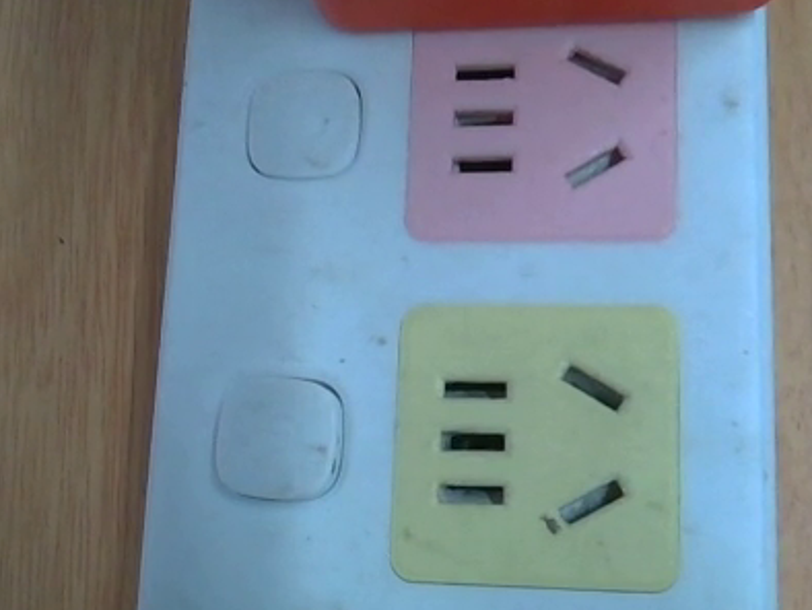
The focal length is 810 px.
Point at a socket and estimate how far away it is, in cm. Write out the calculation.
Location: (536, 411)
Edges: (397, 446), (677, 449)
Size in the image = √((677 − 397)² + (449 − 446)²) = 280 px
True size ≈ 3.3 cm
Depth = focal length × true size ÷ size in the image = 810 × 3.3 ÷ 280 = 9.5 cm
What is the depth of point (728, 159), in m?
0.099
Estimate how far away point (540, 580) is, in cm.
9.3
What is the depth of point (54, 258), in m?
0.141
